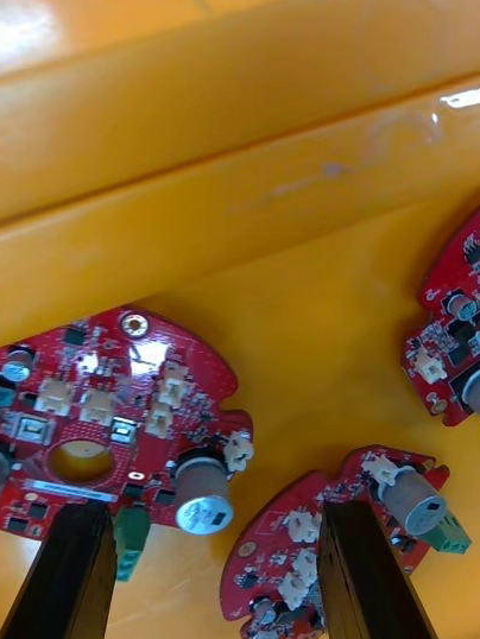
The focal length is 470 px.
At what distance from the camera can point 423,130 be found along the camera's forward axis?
0.208ft

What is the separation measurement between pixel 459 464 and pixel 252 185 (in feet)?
0.540

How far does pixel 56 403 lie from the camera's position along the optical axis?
118mm

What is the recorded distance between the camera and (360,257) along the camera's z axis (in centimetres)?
14.0

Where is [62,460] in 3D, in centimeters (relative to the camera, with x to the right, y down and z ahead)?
(-5.3, 4.2, 13.8)

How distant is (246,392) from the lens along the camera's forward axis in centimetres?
14.9

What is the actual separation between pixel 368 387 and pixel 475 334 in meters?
0.037

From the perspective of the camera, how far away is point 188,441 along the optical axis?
140 millimetres

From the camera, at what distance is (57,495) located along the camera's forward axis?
0.143m

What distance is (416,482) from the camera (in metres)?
0.154

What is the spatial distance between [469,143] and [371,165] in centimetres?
1.5

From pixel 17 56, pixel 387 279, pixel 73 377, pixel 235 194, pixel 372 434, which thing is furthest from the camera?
pixel 372 434

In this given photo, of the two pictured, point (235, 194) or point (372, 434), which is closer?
point (235, 194)

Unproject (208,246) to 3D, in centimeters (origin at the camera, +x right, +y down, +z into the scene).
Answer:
(-0.4, -1.0, 6.2)

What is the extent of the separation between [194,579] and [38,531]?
6.1cm

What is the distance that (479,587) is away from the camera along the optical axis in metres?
0.217

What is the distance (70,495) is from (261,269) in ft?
0.298

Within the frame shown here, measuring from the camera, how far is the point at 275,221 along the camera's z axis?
0.063 m

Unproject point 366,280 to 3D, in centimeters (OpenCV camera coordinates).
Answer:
(3.8, -1.2, 14.3)

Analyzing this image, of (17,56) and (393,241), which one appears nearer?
(17,56)

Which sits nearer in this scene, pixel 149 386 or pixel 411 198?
pixel 411 198

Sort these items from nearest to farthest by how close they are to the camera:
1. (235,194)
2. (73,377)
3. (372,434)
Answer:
(235,194), (73,377), (372,434)

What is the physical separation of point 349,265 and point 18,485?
0.389 ft
